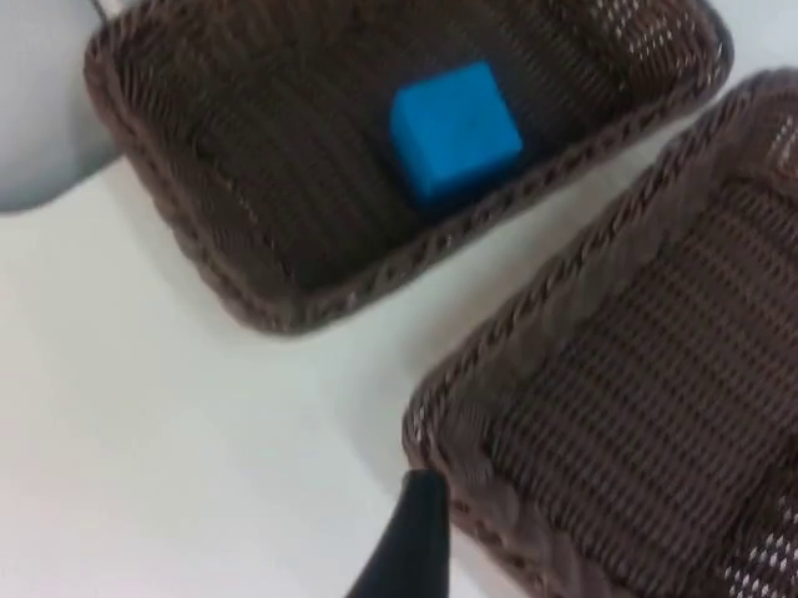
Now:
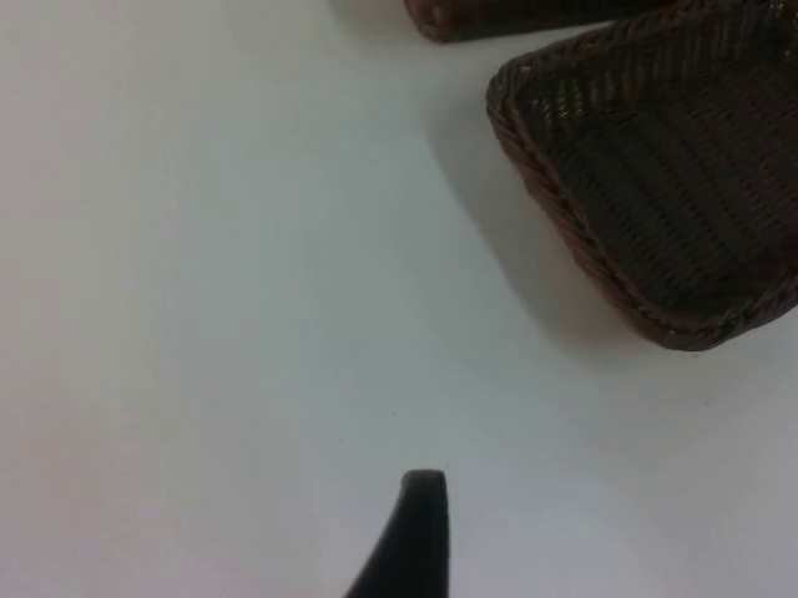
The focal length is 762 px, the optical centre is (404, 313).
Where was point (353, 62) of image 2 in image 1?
[223, 372]
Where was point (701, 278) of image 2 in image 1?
[702, 552]
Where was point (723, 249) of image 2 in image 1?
[718, 500]
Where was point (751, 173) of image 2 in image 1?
[726, 378]
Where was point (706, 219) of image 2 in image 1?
[690, 466]
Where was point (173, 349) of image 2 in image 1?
out of view
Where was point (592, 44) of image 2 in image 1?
[506, 329]
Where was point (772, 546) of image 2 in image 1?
out of view
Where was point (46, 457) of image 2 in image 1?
out of view
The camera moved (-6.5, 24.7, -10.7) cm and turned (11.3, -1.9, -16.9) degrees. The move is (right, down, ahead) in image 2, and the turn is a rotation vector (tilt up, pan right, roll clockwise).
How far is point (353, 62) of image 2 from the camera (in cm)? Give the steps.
In image 1: (223, 372)
Lens distortion: small
Corrected for the turn = (223, 372) rotated by (-11.3, 1.9, 16.9) degrees = (213, 471)
Shift in y = 471 − 62 = 409 px
Pixels from centre = 471 − 313 = 158 px
Depth = (focal length × move down − pixels from centre × move ahead) / shift = (762 × 24.7 − 158 × (-10.7)) / 409 = (18821.4 − (-1690.6)) / 409 = 20512 / 409 = 50.2 cm
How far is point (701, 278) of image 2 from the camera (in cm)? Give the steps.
In image 1: (702, 552)
Lens distortion: small
Corrected for the turn = (702, 552) rotated by (-11.3, 1.9, 16.9) degrees = (647, 826)
Shift in y = 826 − 278 = 548 px
Pixels from centre = 826 − 313 = 513 px
Depth = (focal length × move down − pixels from centre × move ahead) / shift = (762 × 24.7 − 513 × (-10.7)) / 548 = (18821.4 − (-5489.1)) / 548 = 24310.5 / 548 = 44.4 cm
